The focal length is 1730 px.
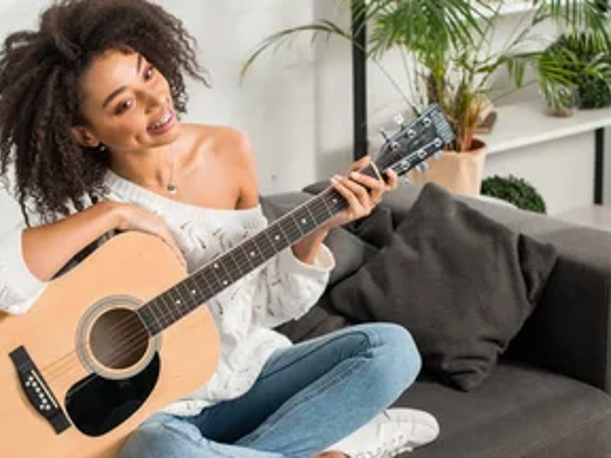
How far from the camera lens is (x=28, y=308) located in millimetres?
2491

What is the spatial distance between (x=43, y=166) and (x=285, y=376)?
1.71 feet

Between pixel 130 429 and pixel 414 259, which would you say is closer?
pixel 130 429

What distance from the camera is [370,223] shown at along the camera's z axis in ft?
10.9

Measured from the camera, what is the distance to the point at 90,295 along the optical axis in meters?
2.52

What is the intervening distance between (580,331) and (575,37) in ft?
4.45

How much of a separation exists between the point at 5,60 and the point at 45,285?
349 millimetres

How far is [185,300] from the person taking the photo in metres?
2.55

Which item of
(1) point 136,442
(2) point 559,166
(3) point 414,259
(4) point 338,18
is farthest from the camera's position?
(2) point 559,166

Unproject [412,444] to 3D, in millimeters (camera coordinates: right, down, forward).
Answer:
(173, 348, 2800)

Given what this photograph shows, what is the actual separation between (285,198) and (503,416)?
0.66 metres

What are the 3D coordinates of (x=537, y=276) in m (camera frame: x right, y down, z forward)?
(0.42, 0.09, 3.10)

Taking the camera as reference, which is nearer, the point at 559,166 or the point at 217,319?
the point at 217,319

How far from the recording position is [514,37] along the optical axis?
4.45m

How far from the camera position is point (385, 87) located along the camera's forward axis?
4.22 meters

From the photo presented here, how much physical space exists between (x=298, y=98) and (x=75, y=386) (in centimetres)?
166

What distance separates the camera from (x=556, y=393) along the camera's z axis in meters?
3.02

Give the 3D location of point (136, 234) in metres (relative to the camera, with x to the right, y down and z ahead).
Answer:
(-0.25, 0.01, 2.55)

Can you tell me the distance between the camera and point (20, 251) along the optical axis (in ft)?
8.15

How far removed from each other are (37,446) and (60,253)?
0.28m

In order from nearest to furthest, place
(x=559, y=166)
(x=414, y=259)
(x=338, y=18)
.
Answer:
(x=414, y=259) → (x=338, y=18) → (x=559, y=166)

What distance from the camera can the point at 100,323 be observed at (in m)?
2.54
